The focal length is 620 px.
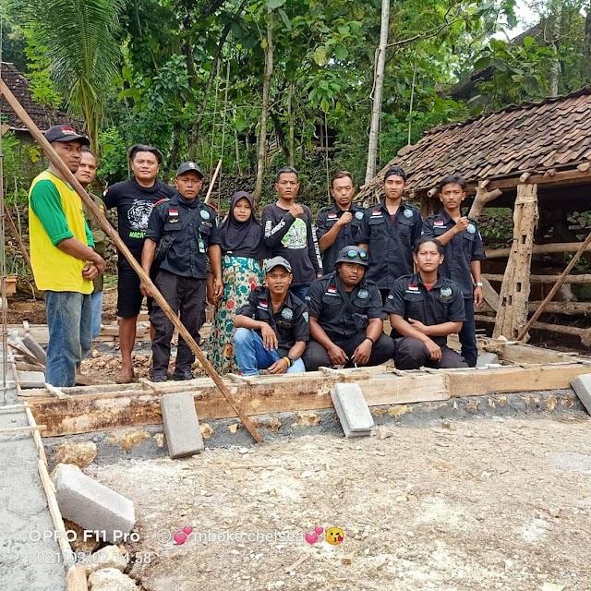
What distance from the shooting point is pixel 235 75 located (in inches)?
498

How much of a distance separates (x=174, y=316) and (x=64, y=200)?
3.57 ft

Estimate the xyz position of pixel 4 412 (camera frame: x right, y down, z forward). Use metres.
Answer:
(-1.56, 0.63, 3.30)

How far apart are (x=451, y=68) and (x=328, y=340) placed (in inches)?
732

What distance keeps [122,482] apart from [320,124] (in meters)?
13.6

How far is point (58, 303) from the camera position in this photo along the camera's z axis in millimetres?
3723

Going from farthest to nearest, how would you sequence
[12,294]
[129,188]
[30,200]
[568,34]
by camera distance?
[568,34] → [12,294] → [129,188] → [30,200]

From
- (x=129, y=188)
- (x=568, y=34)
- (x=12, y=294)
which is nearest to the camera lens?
(x=129, y=188)

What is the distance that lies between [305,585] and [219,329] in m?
3.22

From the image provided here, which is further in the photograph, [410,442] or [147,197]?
[147,197]

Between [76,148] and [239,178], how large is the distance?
14.5 metres

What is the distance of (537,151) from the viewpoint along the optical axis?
767 centimetres

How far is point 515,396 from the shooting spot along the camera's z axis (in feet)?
15.7

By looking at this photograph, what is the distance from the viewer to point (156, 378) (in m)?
4.80

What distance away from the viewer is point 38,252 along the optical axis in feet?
12.2

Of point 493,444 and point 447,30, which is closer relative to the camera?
point 493,444

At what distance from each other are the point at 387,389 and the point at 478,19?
9.13 m

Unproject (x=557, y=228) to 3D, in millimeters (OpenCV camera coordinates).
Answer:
(4300, -1100, 10117)

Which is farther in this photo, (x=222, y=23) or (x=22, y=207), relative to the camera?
(x=22, y=207)

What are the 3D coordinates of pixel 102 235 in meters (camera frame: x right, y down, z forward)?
(-1.67, -0.52, 5.32)

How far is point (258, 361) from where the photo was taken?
15.9 ft

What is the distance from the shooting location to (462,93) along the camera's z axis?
58.2 ft

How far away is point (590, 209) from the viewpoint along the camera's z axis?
10.0 metres
